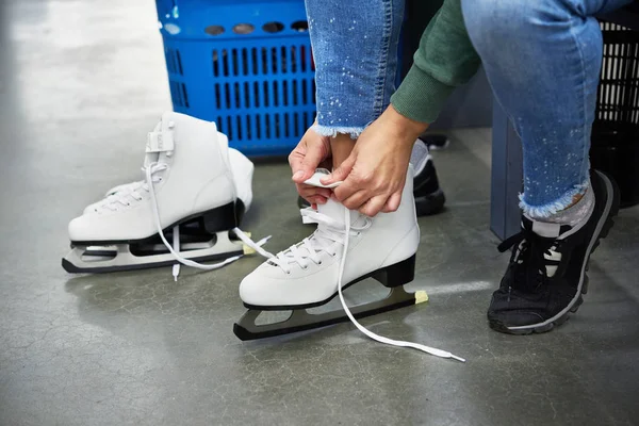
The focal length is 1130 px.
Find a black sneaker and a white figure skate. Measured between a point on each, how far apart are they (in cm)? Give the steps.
Black sneaker: at (550, 266), depth ~ 150.5 cm
White figure skate: at (336, 269), depth ~ 153.3 cm
Difference across the image ~ 28.4 cm
Depth difference = 153.3 - 150.5 = 2.8 cm
Straight-line distance = sqrt(difference across the image**2 + depth difference**2) = sqrt(28.4**2 + 2.8**2) = 28.5 cm
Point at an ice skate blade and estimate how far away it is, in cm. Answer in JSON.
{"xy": [321, 318], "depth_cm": 154.6}
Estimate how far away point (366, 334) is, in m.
1.518
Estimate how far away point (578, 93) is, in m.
1.299
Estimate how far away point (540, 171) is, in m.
1.372
